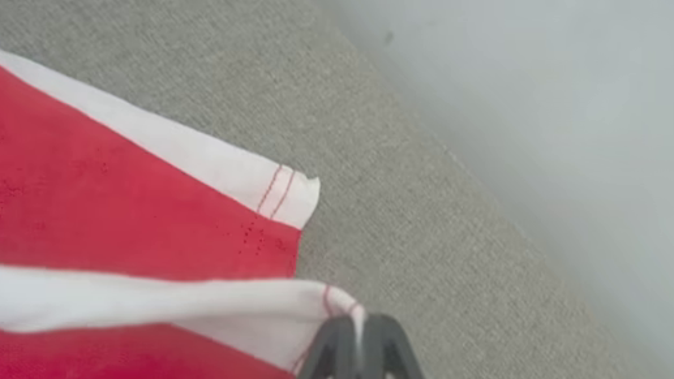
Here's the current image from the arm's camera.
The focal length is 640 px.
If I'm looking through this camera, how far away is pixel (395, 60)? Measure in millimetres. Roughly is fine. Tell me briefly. Approximately 438 mm.
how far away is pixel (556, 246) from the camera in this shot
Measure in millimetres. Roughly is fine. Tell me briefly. Around 420 mm.
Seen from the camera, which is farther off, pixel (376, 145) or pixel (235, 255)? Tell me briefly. Probably pixel (376, 145).
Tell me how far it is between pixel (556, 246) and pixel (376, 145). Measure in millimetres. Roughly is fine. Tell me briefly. My estimate is 202 mm.
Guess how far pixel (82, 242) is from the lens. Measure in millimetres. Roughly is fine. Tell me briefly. About 192 mm from the camera.
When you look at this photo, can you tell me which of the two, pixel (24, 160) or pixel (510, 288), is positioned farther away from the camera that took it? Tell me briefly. Pixel (510, 288), by depth.
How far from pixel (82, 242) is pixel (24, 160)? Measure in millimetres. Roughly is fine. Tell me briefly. Roughly 30 mm.
